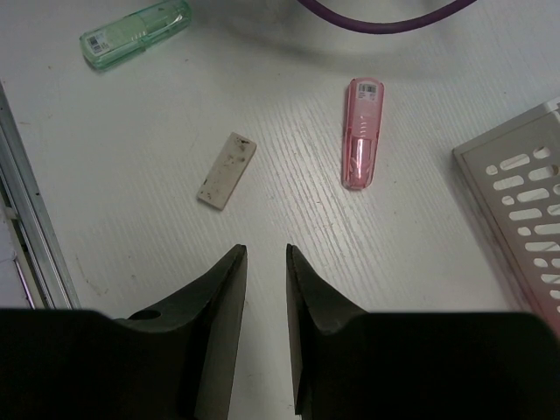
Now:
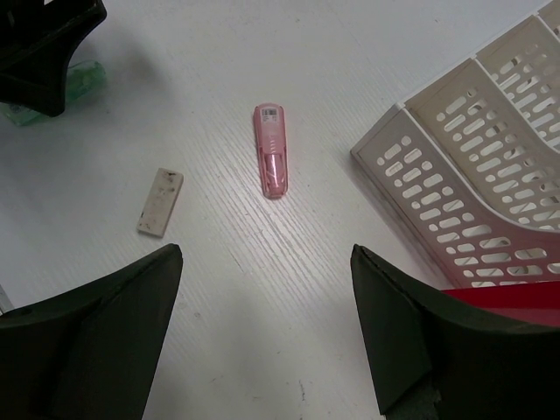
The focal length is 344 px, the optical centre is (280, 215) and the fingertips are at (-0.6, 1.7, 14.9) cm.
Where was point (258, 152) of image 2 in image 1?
[345, 133]
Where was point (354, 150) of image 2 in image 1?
[459, 150]
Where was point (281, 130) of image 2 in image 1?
[377, 112]
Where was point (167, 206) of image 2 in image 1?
[233, 178]
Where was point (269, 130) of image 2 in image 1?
[363, 110]
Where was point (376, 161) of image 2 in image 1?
[485, 169]
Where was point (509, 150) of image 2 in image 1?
out of view
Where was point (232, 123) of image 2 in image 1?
[321, 95]
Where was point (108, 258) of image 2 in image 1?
[163, 222]
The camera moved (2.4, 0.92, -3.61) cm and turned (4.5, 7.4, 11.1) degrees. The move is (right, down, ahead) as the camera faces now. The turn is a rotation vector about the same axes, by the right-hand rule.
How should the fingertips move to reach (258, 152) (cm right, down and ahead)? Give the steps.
Same point in image 1: (345, 133)
Lens distortion: small
Without the rotation = (345, 133) rotated by (-4.5, -7.4, -11.1) degrees = (286, 155)
Parallax in x = 286 − 258 = 28 px
Pixels from centre = 286 − 280 = 6 px
Depth = (focal length × move right − pixels from centre × move ahead) ÷ parallax = (344 × 2.4 − 6 × (-3.61)) ÷ 28 = (825.6 − (-21.66)) ÷ 28 = 847.26 ÷ 28 = 30.3 cm
Right of the camera = (x − centre x) × depth ÷ focal length = (258 − 280) × 30.3 ÷ 344 = -1.9 cm
Down from the camera = (y − centre y) × depth ÷ focal length = (152 − 215) × 30.3 ÷ 344 = -5.5 cm
Offset = (right, down, depth) − fingertips = (-1.9, -5.5, 30.3) − (-0.6, 1.7, 14.9) = (-1.3, -7.2, 15.4) cm
If I closed now, would that point be between the fingertips? no
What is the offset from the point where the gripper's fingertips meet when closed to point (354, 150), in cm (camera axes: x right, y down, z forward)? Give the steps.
Same point in image 1: (459, 150)
Lens distortion: small
Without the rotation = (459, 150) rotated by (-4.5, -7.4, -11.1) degrees = (392, 153)
Parallax in x = 392 − 354 = 38 px
Pixels from centre = 392 − 280 = 112 px
Depth = (focal length × move right − pixels from centre × move ahead) ÷ parallax = (344 × 2.4 − 112 × (-3.61)) ÷ 38 = (825.6 − (-404.32)) ÷ 38 = 1229.92 ÷ 38 = 32.4 cm
Right of the camera = (x − centre x) × depth ÷ focal length = (354 − 280) × 32.4 ÷ 344 = 7.0 cm
Down from the camera = (y − centre y) × depth ÷ focal length = (150 − 215) × 32.4 ÷ 344 = -6.1 cm
Offset = (right, down, depth) − fingertips = (7.0, -6.1, 32.4) − (-0.6, 1.7, 14.9) = (7.6, -7.8, 17.5) cm
If I closed now, would that point be between the fingertips? no
